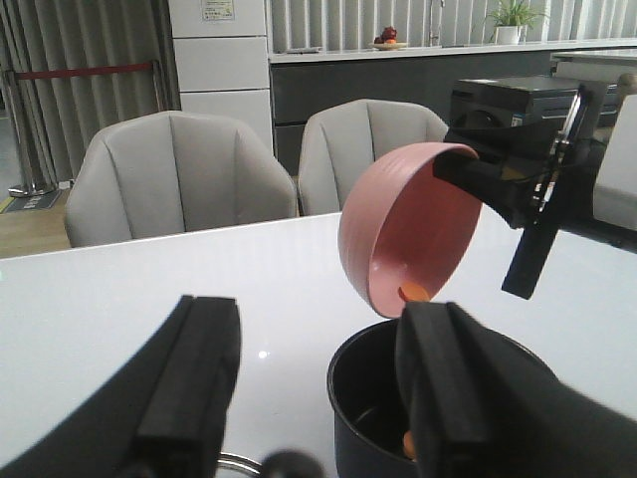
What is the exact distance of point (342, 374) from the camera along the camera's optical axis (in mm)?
410

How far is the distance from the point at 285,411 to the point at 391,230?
0.677ft

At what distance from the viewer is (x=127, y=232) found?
107.8 centimetres

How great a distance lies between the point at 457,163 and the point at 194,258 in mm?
541

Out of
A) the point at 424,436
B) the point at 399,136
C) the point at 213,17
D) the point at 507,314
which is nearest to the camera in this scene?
the point at 424,436

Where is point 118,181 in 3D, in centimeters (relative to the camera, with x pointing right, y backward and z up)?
(-43.7, -106.9, 7.7)

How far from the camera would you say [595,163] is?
297mm

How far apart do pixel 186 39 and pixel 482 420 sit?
10.549ft

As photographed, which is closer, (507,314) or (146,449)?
(146,449)

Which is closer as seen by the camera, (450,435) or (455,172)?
(450,435)

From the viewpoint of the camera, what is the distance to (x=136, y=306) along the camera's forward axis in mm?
652

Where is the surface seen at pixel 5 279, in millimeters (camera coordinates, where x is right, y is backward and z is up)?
(-467, -732, -93)

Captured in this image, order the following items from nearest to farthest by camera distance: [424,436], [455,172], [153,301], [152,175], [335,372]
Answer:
1. [424,436]
2. [455,172]
3. [335,372]
4. [153,301]
5. [152,175]

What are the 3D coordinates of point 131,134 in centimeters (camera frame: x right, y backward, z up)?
(-41.9, -109.8, 18.3)

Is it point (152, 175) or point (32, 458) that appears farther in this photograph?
point (152, 175)

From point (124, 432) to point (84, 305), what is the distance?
2.176 feet

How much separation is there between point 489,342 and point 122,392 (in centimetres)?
6.4

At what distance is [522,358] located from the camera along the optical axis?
87mm

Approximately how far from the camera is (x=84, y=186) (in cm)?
100.2

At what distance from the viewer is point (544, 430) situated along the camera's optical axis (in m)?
0.069

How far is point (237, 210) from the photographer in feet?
3.798

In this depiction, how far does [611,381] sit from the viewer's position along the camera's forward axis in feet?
1.591
